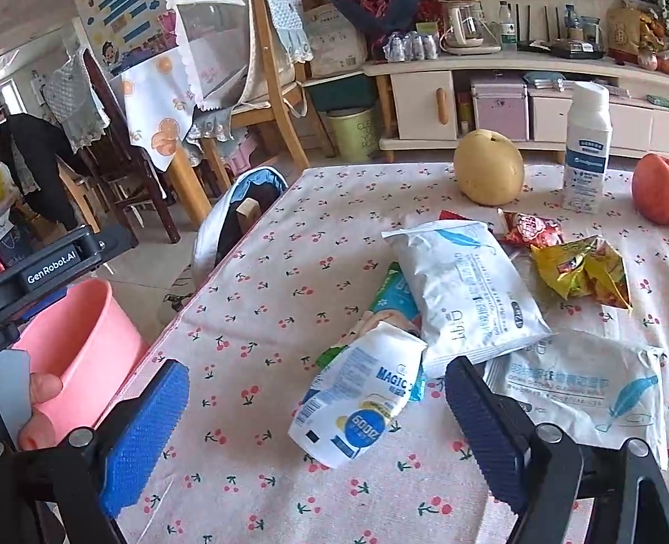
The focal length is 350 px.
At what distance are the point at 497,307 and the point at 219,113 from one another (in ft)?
4.481

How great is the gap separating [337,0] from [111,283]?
1.576 metres

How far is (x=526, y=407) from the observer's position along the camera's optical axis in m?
0.181

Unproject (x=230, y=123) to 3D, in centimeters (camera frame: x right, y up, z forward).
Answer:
(-41.8, 60.4, 129.7)

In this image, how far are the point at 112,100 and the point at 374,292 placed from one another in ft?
4.132

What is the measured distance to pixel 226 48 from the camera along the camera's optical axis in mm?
1137

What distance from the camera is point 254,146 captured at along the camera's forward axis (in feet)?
6.083

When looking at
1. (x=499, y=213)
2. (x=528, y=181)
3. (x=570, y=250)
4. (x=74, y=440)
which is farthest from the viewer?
(x=528, y=181)

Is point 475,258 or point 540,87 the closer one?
point 475,258

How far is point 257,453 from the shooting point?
0.211m

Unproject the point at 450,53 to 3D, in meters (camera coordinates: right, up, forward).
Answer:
(0.468, 0.856, 1.138)

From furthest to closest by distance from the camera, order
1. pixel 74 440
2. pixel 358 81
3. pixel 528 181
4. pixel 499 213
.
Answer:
1. pixel 358 81
2. pixel 528 181
3. pixel 499 213
4. pixel 74 440

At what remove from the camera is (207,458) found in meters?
0.213

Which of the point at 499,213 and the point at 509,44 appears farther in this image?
the point at 509,44

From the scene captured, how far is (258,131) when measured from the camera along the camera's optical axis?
1.875 meters

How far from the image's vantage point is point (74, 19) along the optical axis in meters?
2.420

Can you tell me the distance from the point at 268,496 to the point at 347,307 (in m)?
0.165

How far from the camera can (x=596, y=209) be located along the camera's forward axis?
29.9cm

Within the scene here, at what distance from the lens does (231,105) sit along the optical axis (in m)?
1.263

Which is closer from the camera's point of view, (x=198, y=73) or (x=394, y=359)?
(x=394, y=359)

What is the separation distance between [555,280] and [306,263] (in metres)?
0.234

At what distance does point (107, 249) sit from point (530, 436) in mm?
215

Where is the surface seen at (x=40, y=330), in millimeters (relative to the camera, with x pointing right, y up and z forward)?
(-383, -79, 336)
